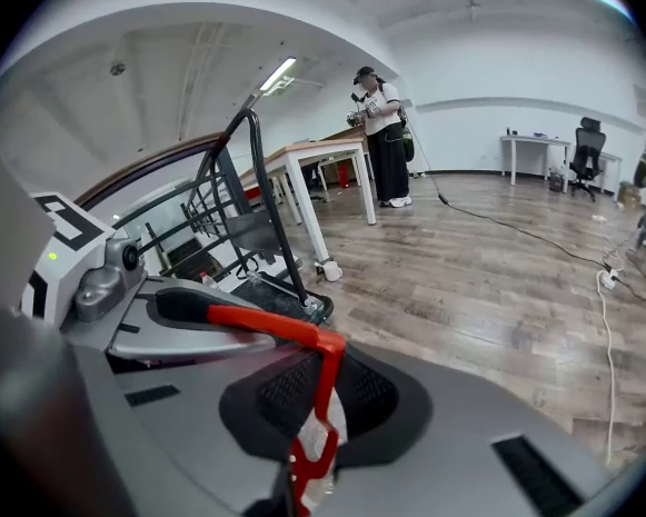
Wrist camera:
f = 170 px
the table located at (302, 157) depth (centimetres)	83
